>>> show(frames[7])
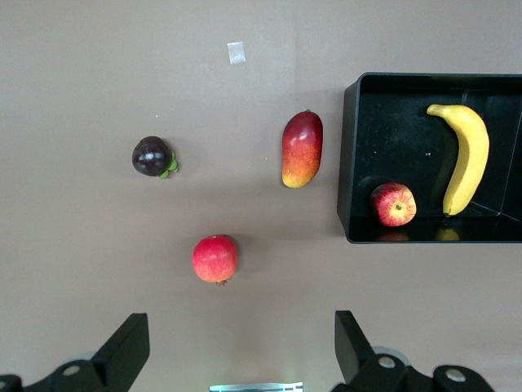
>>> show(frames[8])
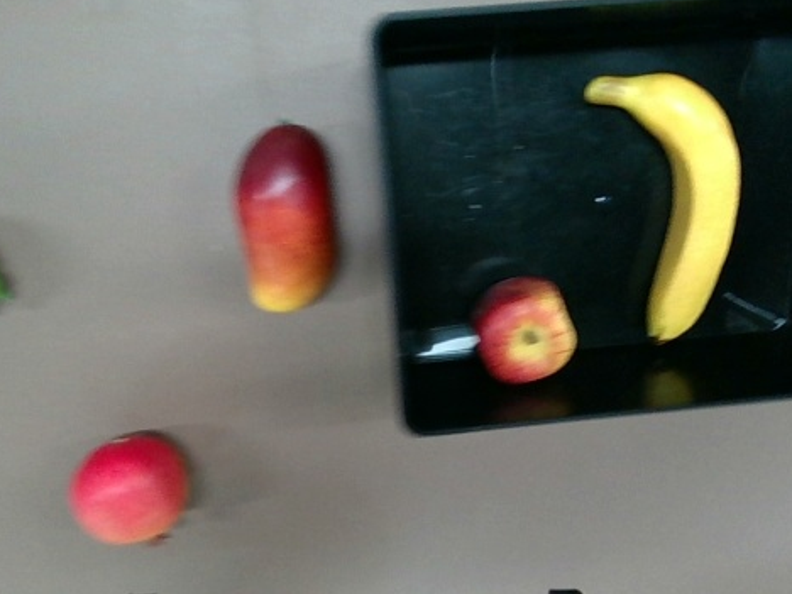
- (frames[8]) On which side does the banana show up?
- right
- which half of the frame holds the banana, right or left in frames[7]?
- right
